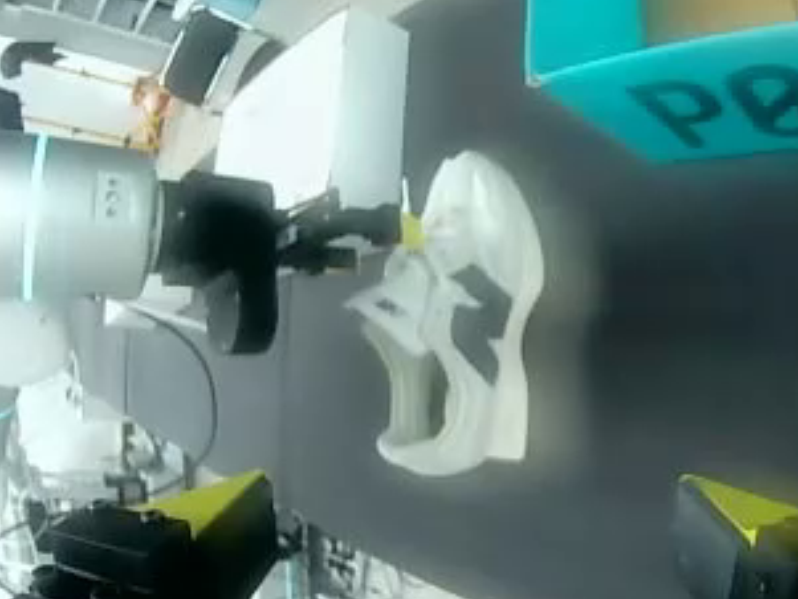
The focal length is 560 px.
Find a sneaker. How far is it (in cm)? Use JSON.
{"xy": [478, 316], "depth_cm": 53.5}
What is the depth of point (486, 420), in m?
0.452
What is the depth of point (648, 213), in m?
0.426
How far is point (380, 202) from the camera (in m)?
0.618
